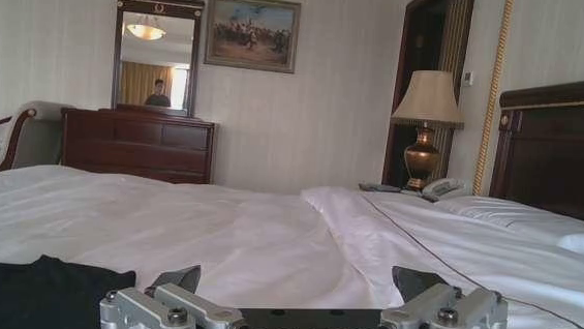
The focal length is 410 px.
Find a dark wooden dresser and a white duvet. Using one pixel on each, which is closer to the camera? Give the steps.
Dark wooden dresser: pixel (149, 144), depth ≈ 316.5 cm
White duvet: pixel (323, 249), depth ≈ 94.8 cm
Compare the depths: 94.8 < 316.5
Answer: white duvet
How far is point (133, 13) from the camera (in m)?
3.434
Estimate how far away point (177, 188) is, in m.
1.522
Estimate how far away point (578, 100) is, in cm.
155.0
